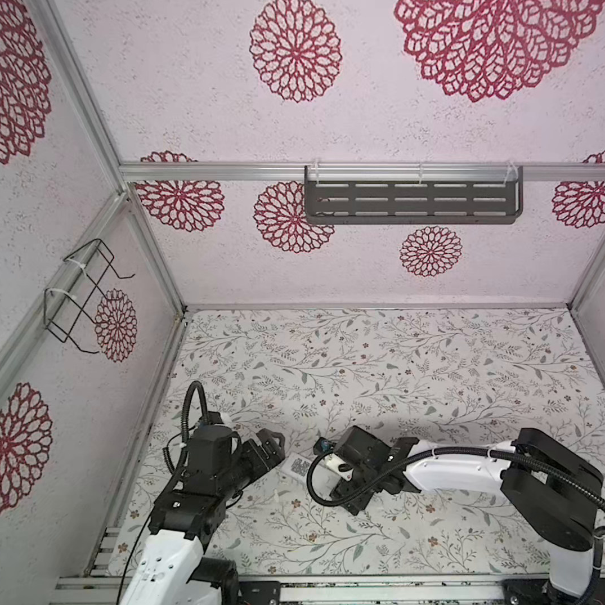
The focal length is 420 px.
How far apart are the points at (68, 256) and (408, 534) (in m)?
0.852
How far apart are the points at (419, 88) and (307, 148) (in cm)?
26.3
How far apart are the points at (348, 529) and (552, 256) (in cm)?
88.5
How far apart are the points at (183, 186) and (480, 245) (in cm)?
76.4
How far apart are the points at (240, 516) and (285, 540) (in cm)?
10.5
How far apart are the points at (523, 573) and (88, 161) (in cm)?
120.1
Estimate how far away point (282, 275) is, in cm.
120.7
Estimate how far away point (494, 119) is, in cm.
88.3
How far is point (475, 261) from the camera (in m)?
1.168
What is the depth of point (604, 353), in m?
1.170
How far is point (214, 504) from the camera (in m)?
0.583
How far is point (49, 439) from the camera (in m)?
0.762
